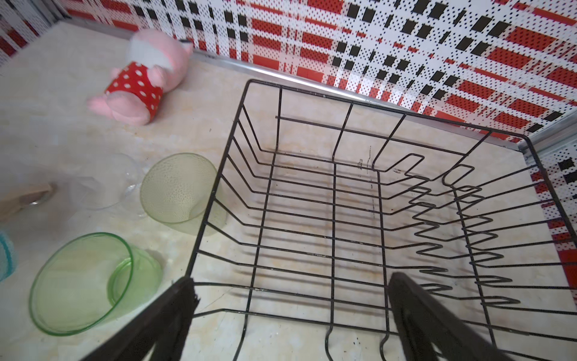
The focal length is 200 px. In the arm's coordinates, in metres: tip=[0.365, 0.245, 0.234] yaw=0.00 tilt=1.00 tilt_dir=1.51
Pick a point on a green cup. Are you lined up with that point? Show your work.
Green cup: pixel (99, 277)
Where the gripper would land if lowered straight down: (276, 299)
Gap right in the image: about -0.237 m
Gap up in the image: about 0.026 m
Image right, in the arm's axes = (cos(yaw), sin(yaw)) = (cos(0.00), sin(0.00)) = (1.000, 0.000)
Image up, in the arm's axes = (-sin(yaw), cos(yaw)) = (0.000, 1.000)
Move = gap right * image right + gap up * image up = -0.237 * (1.000, 0.000) + 0.026 * (0.000, 1.000) = (-0.237, 0.026) m
Target = tip + move = (0.365, 0.245) + (-0.237, 0.026) = (0.128, 0.271) m
Distance to move = sqrt((-0.237)^2 + 0.026^2) = 0.238 m
Lined up (within 0.02 m)? 0.238 >= 0.02, so no
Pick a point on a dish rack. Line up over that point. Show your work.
Dish rack: pixel (361, 194)
Where the gripper would land if lowered straight down: (276, 299)
Gap right in the image: about 0.148 m
Gap up in the image: about 0.153 m
Image right, in the arm's axes = (cos(yaw), sin(yaw)) = (cos(0.00), sin(0.00)) = (1.000, 0.000)
Image up, in the arm's axes = (-sin(yaw), cos(yaw)) = (0.000, 1.000)
Move = gap right * image right + gap up * image up = 0.148 * (1.000, 0.000) + 0.153 * (0.000, 1.000) = (0.148, 0.153) m
Target = tip + move = (0.365, 0.245) + (0.148, 0.153) = (0.513, 0.398) m
Distance to move = sqrt(0.148^2 + 0.153^2) = 0.213 m
Already lined up (within 0.02 m)? 0.213 >= 0.02, so no
